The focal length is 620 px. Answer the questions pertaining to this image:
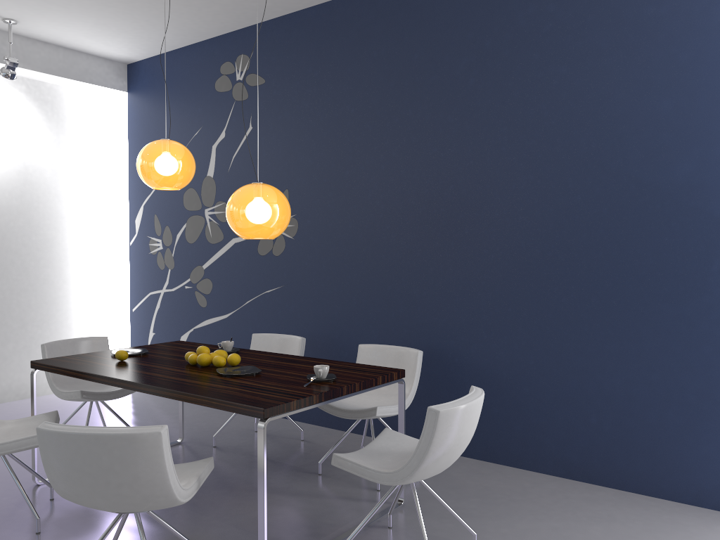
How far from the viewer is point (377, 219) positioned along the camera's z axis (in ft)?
15.9

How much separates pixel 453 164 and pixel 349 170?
0.94 meters

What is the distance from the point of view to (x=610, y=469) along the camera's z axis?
3.83 metres

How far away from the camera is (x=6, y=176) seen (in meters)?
6.06

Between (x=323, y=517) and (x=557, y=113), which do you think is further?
(x=557, y=113)

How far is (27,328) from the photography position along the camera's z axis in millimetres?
6240

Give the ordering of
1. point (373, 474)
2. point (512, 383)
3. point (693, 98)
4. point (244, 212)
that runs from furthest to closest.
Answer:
point (512, 383)
point (693, 98)
point (244, 212)
point (373, 474)

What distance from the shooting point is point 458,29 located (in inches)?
173

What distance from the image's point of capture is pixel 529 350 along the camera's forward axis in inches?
162

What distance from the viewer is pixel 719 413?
137 inches

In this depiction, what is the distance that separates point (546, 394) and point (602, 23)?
2.34 metres

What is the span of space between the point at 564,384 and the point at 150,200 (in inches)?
181

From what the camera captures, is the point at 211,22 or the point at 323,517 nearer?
the point at 323,517

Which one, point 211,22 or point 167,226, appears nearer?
point 211,22

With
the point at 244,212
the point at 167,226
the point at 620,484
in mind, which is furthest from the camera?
the point at 167,226

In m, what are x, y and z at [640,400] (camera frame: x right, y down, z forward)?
(1.67, 0.78, 3.72)

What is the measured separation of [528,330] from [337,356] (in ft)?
5.40

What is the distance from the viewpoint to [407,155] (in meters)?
4.66

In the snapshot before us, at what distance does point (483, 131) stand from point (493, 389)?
1.77 meters

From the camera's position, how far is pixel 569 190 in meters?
3.94

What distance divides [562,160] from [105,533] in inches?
128

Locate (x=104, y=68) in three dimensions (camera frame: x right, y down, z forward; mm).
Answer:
(-2681, -2113, 6542)

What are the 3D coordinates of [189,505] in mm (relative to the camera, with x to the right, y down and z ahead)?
(-979, 1354, 3578)
